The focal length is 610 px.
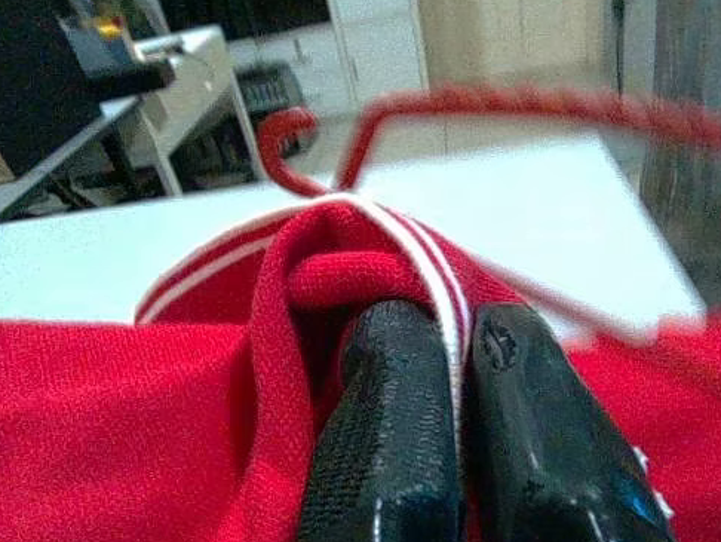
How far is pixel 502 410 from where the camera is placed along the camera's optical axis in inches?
2.55

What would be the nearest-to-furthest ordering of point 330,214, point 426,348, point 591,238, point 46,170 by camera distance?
1. point 426,348
2. point 330,214
3. point 591,238
4. point 46,170

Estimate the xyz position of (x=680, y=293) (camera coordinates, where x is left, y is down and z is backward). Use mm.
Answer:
(-212, 15, -382)

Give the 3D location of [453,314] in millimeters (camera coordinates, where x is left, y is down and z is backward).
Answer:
(-12, 6, -80)

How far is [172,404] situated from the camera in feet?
0.32

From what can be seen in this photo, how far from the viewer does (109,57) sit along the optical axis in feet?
3.83

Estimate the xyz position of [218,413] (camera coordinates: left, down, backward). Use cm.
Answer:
(2.3, 2.3, -9.9)

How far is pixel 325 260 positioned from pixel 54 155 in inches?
37.78

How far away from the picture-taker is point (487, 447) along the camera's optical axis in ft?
0.21

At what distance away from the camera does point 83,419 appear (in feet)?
0.32

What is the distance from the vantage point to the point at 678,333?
1.060ft

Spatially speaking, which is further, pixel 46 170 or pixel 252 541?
pixel 46 170

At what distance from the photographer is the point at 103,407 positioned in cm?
9.7

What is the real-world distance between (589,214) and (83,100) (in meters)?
0.86

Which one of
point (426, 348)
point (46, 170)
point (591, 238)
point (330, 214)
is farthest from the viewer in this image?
point (46, 170)

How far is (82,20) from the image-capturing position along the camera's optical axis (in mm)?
1187

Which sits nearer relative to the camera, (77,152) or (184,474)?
(184,474)

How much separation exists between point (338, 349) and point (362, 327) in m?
0.02

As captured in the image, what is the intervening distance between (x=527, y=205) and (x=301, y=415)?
1.560 feet

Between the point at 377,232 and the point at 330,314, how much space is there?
0.01m

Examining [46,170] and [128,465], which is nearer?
[128,465]

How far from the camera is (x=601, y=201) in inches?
20.05

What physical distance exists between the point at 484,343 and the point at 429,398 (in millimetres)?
13
